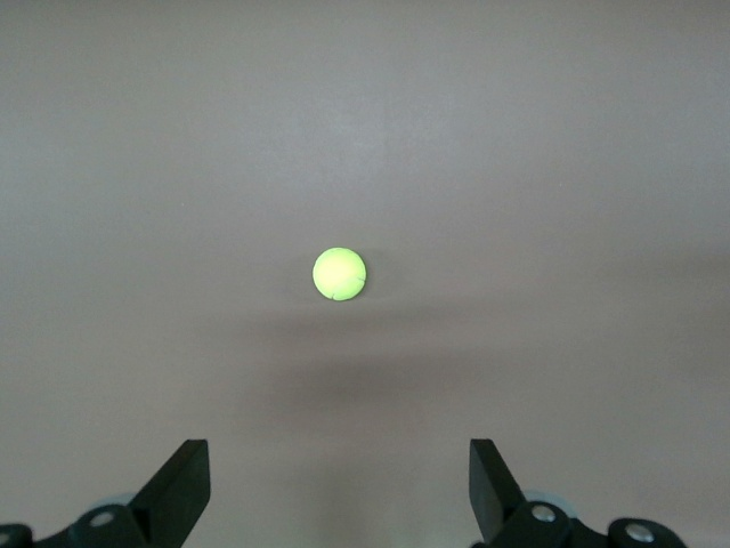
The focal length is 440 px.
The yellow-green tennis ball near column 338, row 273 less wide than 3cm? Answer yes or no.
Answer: no
